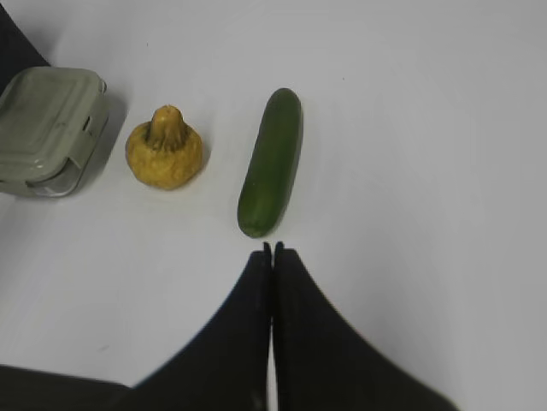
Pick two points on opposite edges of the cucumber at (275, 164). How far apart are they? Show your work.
Physical span ≈ 4.4 cm
Endpoints: (251, 158), (295, 170)
Span in pixels = √((295 - 251)² + (170 - 158)²) = 46 px
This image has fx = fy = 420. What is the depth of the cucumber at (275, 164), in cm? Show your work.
Distance from the camera = focal length × physical span / span in pixels = 420 × 4.4 / 46 = 40.2 cm
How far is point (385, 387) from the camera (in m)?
0.06
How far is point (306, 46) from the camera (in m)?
0.53
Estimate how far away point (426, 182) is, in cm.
41.2
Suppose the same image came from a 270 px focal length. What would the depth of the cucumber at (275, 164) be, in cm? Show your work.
Distance from the camera = focal length × physical span / span in pixels = 270 × 4.4 / 46 = 25.8 cm
